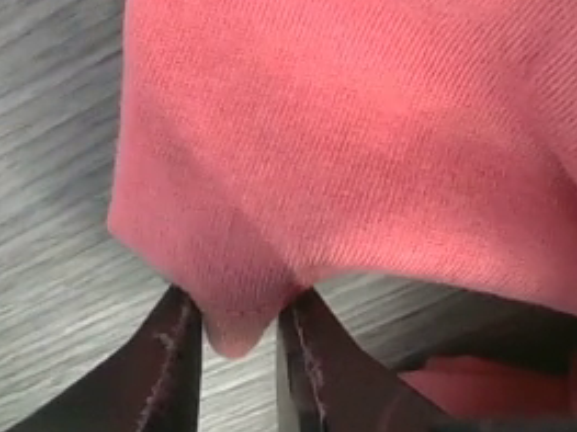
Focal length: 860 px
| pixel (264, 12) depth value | 4.4 inches |
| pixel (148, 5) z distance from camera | 4.4 inches |
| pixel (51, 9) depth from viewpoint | 4.6 inches |
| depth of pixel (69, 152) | 5.2 inches |
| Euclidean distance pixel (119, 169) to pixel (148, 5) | 1.1 inches |
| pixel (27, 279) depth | 5.8 inches |
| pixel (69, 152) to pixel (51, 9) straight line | 0.9 inches |
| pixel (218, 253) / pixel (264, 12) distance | 1.6 inches |
